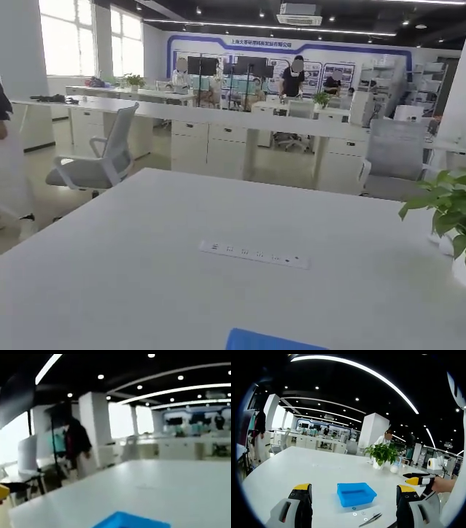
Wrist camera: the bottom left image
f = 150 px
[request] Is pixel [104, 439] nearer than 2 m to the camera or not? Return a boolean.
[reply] false
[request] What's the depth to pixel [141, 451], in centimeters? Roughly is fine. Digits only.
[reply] 353
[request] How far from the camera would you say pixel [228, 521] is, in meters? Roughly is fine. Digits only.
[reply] 0.27
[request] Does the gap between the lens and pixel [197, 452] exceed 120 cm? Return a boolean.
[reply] true
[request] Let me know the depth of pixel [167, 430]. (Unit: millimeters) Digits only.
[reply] 4982
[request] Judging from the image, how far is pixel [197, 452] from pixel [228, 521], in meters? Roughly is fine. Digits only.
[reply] 2.49
